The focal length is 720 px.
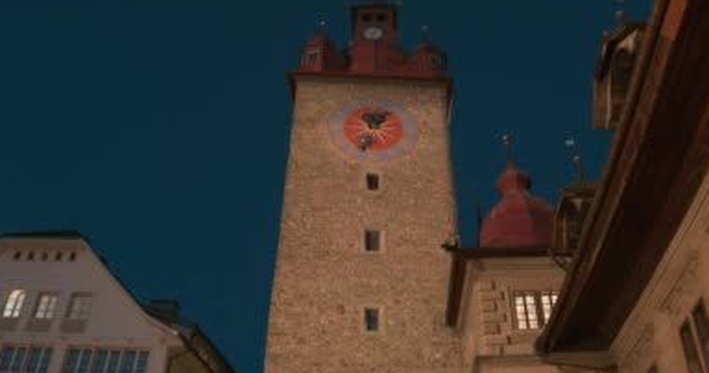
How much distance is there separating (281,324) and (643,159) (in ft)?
68.4

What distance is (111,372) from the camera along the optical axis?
27151 mm

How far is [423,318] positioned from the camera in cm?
3077

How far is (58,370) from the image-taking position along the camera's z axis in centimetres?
2699

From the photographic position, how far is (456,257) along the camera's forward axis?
23199mm

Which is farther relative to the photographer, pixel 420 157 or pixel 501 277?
pixel 420 157

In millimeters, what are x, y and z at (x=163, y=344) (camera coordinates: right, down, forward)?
(-7192, 5939, 27665)

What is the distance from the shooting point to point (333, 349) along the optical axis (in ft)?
97.5

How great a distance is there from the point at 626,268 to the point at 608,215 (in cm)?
241

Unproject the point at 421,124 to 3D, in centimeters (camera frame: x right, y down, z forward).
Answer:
(367, -336, 3891)

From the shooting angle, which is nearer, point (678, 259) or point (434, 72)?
point (678, 259)

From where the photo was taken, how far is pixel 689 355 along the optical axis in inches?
539

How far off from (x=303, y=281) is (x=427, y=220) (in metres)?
6.80

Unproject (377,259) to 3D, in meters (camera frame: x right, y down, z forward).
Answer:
(1.06, 3.29, 32.82)

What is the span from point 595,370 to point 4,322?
21.9m

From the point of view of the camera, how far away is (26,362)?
27.3 m

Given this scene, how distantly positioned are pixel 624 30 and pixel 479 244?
1455cm

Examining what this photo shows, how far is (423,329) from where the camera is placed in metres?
30.4

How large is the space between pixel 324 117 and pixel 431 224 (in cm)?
868

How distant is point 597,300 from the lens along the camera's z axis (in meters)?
16.7

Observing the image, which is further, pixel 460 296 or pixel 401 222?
pixel 401 222

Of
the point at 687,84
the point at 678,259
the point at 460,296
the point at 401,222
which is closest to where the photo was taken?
the point at 687,84

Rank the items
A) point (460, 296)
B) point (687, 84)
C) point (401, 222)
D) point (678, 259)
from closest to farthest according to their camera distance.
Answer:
point (687, 84) → point (678, 259) → point (460, 296) → point (401, 222)
